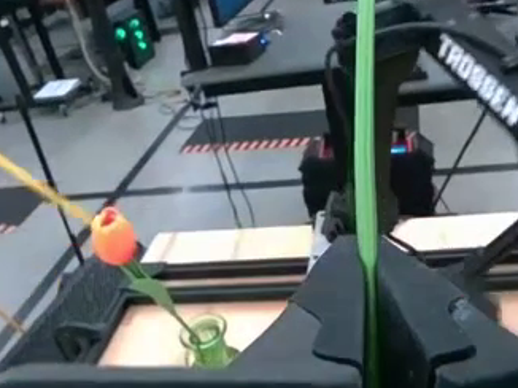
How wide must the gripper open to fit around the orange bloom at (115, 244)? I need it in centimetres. My estimate is 3.0 centimetres.
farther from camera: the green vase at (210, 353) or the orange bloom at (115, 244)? The green vase sits farther back.
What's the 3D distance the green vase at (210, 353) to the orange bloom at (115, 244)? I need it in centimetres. My estimate is 20.1 centimetres.
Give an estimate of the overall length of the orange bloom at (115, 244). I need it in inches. It comes to about 1.9 inches.
